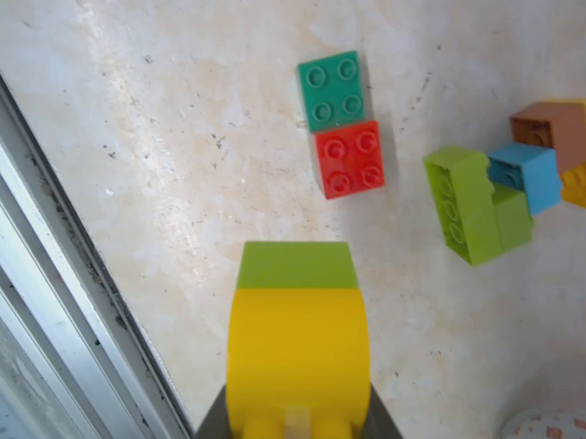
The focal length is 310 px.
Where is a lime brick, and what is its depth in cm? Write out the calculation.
Location: (275, 264)
Endpoints: (240, 264), (353, 265)
Apparent span = √((353 - 240)² + (265 - 264)²) = 113 px
True span ≈ 3.2 cm
Distance from the camera = focal length · true span / apparent span = 310 · 3.2 / 113 = 8.8 cm
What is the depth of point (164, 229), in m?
0.197
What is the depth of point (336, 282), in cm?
8.3
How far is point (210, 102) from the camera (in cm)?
17.6
